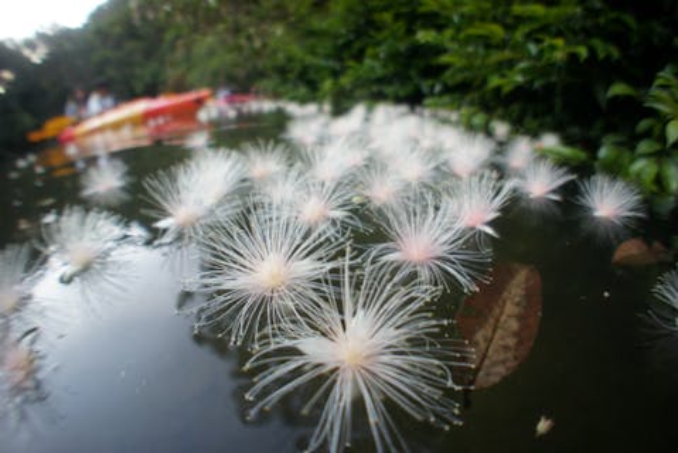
Input: How broad is the floating flower near column 262, row 272?
(a) 10 centimetres
(b) 6 centimetres
(c) 15 centimetres
(d) 4 centimetres
Output: b
